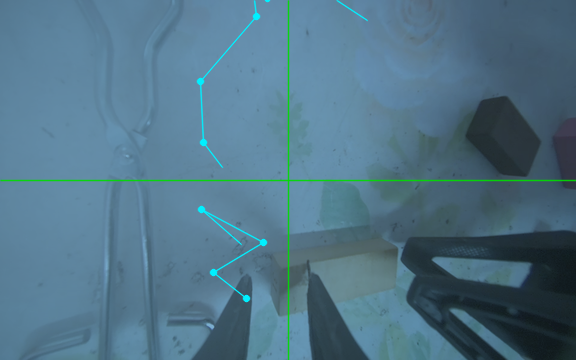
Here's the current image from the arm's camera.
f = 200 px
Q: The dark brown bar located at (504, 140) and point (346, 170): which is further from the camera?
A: dark brown bar located at (504, 140)
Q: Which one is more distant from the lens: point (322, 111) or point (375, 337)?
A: point (375, 337)
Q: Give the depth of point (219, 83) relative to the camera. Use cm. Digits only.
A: 9.4
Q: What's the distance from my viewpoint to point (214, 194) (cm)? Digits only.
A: 9.8
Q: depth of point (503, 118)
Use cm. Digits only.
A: 13.8
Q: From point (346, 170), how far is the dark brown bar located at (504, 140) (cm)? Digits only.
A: 12.0
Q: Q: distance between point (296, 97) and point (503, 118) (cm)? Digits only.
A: 14.8
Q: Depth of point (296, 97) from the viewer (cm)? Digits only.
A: 10.6
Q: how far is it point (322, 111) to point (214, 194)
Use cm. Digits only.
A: 7.1
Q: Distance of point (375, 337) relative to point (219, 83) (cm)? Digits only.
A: 18.2
